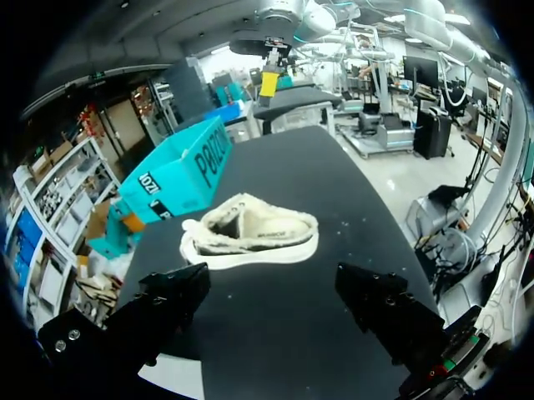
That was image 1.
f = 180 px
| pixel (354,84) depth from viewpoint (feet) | 9.4 |
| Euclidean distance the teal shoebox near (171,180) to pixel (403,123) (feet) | 7.4 |
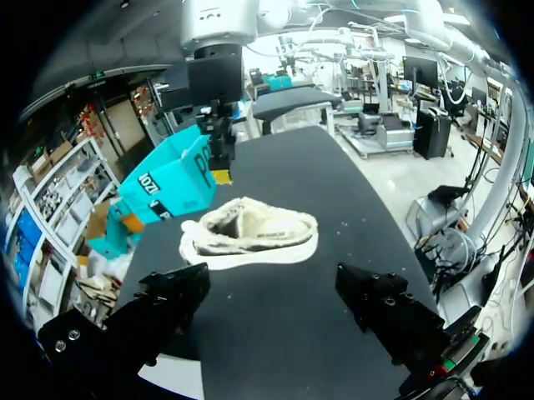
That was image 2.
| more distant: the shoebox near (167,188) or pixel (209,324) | shoebox near (167,188) |
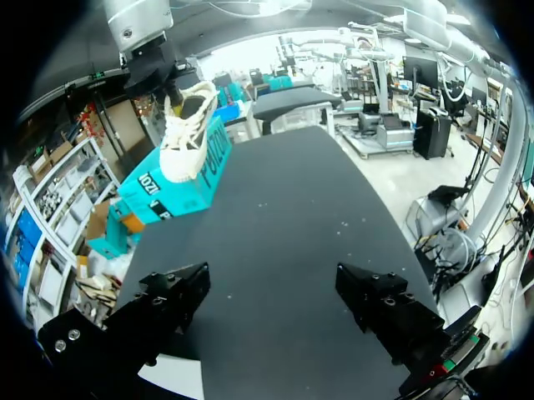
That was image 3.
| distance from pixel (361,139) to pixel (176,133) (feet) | 7.0 |
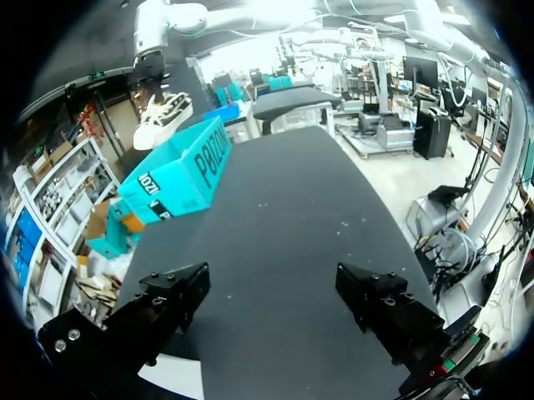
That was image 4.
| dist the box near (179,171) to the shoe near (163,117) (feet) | 0.5 |
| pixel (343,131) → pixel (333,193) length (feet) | 7.2 |
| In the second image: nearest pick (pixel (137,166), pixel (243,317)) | pixel (243,317) |
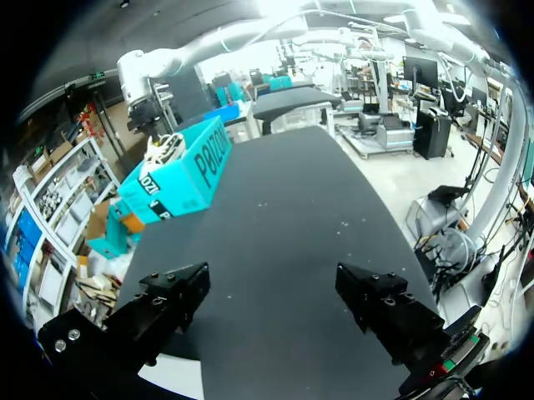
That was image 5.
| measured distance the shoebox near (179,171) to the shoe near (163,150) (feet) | 0.6 |
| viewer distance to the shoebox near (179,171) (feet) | 1.2 |
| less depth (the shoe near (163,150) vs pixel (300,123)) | shoe near (163,150) |
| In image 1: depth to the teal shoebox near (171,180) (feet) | 1.2 |
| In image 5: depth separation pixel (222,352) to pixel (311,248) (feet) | 0.4 |
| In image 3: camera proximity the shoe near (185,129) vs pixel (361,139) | shoe near (185,129) |
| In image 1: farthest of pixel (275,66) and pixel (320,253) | pixel (320,253) |
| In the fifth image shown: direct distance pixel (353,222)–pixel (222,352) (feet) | 1.1 |
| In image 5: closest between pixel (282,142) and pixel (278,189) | pixel (278,189) |
